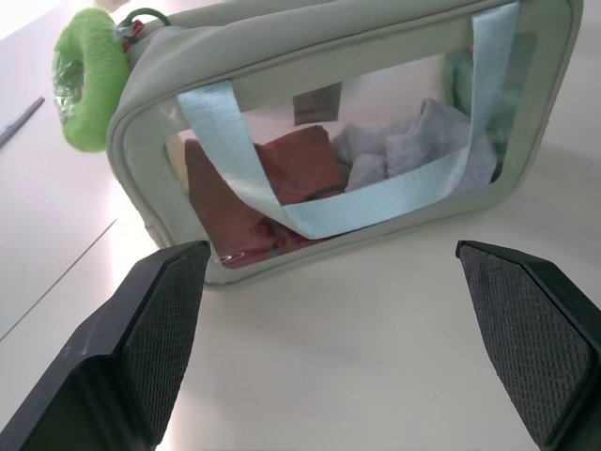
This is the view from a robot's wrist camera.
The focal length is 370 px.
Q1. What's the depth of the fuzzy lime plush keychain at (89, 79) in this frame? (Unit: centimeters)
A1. Around 17.9 cm.

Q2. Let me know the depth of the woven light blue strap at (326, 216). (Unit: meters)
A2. Somewhere near 0.222 m.

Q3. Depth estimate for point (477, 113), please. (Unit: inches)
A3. It's 7.7 in away.

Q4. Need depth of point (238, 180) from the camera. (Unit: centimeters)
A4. About 18.2 cm.

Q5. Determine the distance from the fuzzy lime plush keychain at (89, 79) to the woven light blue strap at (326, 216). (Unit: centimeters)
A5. My estimate is 14.2 cm.

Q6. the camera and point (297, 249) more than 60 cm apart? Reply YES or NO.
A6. NO

